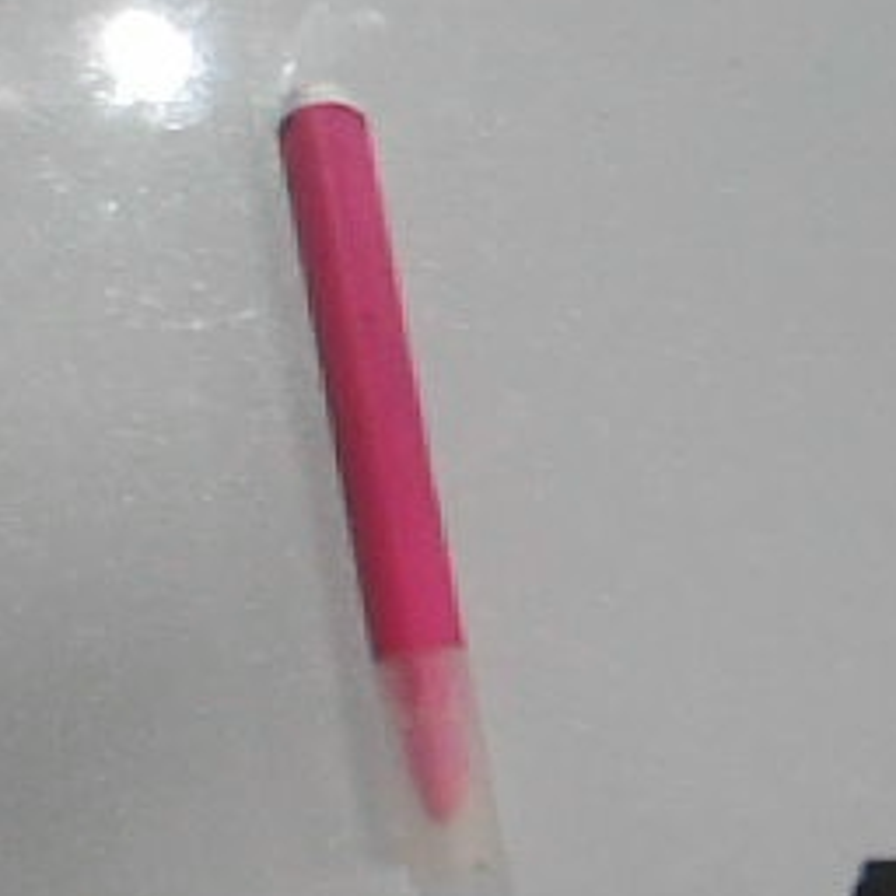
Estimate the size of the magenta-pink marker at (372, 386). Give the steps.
Actual size ≈ 13.3 cm
Opposite edges: (322, 97), (457, 879)
Size in pixels = √((457 - 322)² + (879 - 97)²) = 794 px
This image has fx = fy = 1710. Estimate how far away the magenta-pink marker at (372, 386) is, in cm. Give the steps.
Distance from the camera = focal length · actual size / size in pixels = 1710 · 13.3 / 794 = 28.6 cm
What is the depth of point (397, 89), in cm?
30.6
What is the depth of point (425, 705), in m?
0.28
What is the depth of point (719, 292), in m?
0.30
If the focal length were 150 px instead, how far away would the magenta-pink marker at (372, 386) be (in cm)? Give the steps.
Distance from the camera = focal length · actual size / size in pixels = 150 · 13.3 / 794 = 2.5 cm
